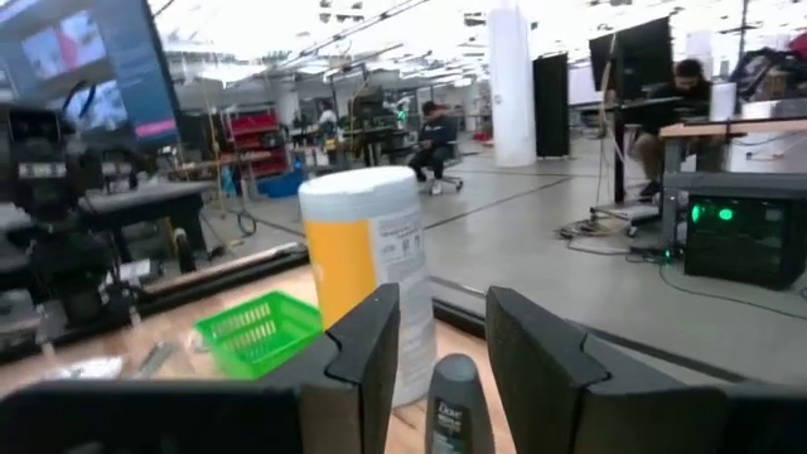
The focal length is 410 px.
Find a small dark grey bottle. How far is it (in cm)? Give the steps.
Location: (458, 418)
Edges: (428, 404), (486, 404)
Size in the image = 486 − 428 = 58 px
Physical size ≈ 3.7 cm
Distance = focal length × physical size ÷ size in the image = 410 × 3.7 ÷ 58 = 26.2 cm
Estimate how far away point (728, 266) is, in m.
2.375
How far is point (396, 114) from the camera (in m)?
5.312
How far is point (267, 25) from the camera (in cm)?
545.8
